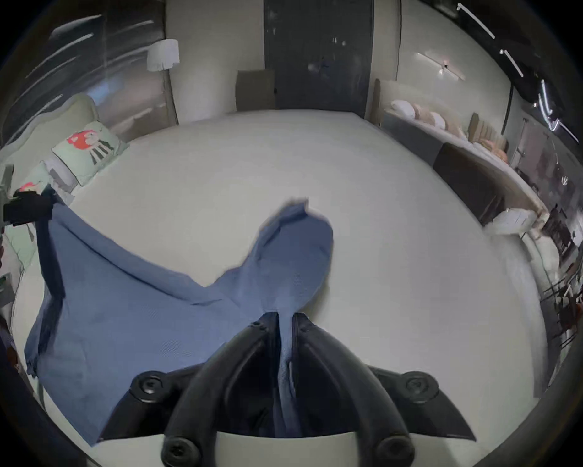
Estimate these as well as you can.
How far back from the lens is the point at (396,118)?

about 163.1 cm

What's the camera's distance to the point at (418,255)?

about 20.7 cm

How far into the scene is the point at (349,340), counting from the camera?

about 14.0 cm

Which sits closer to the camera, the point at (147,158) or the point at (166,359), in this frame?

the point at (166,359)

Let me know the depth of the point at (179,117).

about 188.1 cm

